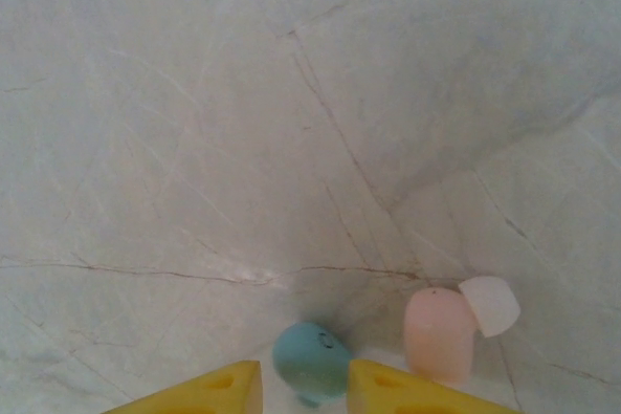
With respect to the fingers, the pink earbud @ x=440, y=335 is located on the right.
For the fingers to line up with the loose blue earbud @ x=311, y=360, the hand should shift 0.002 m right.
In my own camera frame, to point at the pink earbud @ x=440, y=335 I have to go up.
